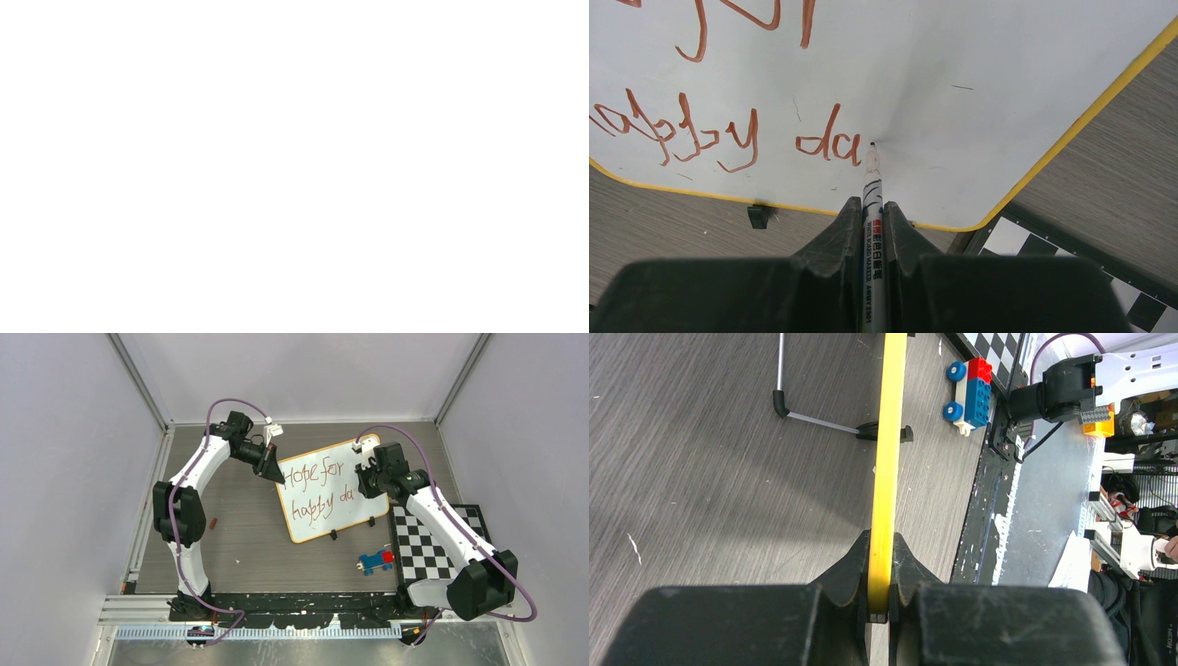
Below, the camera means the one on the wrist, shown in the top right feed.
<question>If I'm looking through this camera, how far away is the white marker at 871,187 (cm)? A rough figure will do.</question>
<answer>Seen from the camera, the white marker at 871,187 lies at a depth of 14cm.</answer>
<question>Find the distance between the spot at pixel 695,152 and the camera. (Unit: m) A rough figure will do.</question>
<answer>Seen from the camera, the spot at pixel 695,152 lies at a depth of 0.22m.</answer>
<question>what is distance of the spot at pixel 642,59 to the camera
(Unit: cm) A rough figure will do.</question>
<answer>From the viewpoint of this photo, the spot at pixel 642,59 is 15cm away.</answer>
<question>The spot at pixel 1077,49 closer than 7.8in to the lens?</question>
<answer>Yes.</answer>
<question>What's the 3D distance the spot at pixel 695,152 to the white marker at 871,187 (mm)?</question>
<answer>The direct distance between the spot at pixel 695,152 and the white marker at 871,187 works out to 155mm.</answer>
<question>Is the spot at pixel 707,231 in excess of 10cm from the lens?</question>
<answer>Yes.</answer>
